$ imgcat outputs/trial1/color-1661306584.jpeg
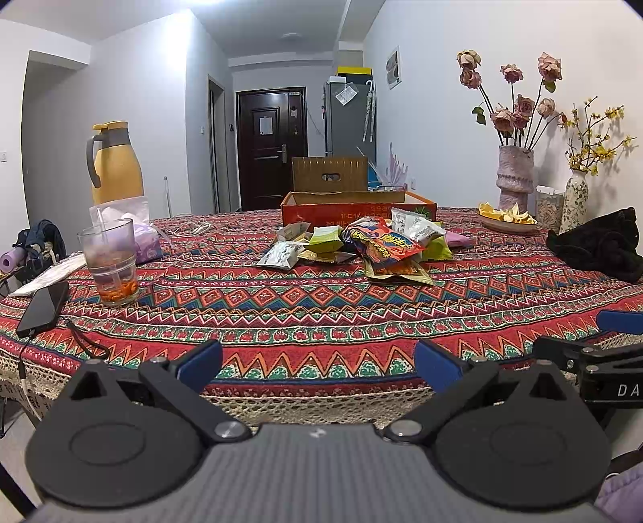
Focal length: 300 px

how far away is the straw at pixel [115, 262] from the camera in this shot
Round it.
About 0.33 m
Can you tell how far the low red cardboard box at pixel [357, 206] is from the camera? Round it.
About 0.60 m
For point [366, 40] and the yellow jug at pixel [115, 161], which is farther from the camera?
Point [366, 40]
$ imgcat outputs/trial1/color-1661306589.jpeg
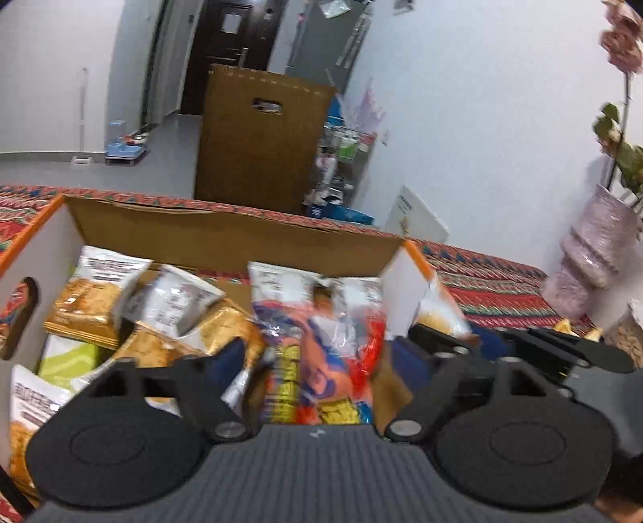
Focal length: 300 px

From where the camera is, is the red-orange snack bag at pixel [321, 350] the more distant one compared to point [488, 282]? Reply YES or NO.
NO
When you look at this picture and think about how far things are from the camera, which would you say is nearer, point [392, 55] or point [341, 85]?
Point [392, 55]
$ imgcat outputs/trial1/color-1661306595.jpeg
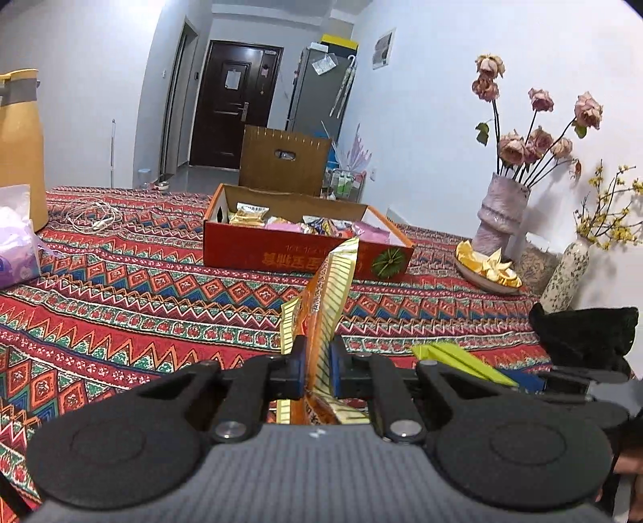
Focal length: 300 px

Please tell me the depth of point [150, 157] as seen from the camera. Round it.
About 2.68 m
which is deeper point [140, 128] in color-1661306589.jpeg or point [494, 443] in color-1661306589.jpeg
Point [140, 128] in color-1661306589.jpeg
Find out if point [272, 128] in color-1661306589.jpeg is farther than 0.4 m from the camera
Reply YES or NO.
YES
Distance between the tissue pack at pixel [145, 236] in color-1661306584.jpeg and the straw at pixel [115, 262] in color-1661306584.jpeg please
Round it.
About 0.17 m
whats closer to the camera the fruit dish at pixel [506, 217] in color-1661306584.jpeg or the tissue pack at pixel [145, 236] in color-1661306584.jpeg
The tissue pack
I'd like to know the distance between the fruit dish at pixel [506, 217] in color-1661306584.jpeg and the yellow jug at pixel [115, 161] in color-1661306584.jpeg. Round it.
About 0.96 m
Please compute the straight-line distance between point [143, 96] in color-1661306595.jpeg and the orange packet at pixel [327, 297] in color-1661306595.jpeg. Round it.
About 2.99 m
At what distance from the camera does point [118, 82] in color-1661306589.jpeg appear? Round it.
About 1.70 m
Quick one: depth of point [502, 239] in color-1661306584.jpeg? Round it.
About 0.58 m
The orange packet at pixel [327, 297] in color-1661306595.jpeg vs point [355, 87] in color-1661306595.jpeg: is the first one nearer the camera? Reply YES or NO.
YES
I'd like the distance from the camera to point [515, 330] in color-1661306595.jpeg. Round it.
About 0.43 m
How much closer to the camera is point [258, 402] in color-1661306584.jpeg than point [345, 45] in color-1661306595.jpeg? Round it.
2.37 m
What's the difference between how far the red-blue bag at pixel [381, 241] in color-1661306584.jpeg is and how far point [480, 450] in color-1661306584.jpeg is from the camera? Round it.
About 0.41 m
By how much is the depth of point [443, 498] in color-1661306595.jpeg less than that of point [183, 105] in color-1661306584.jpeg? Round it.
2.42 m
